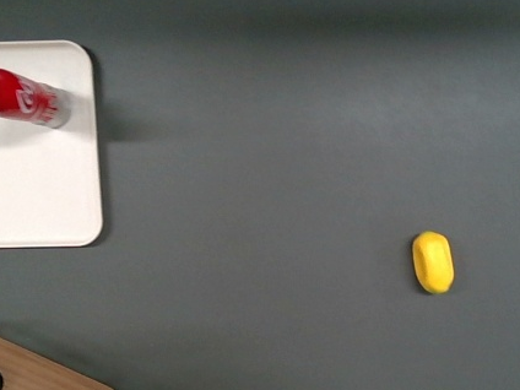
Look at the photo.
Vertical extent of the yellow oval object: 4.3 cm
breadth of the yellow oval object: 4.8 cm
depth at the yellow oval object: 59.7 cm
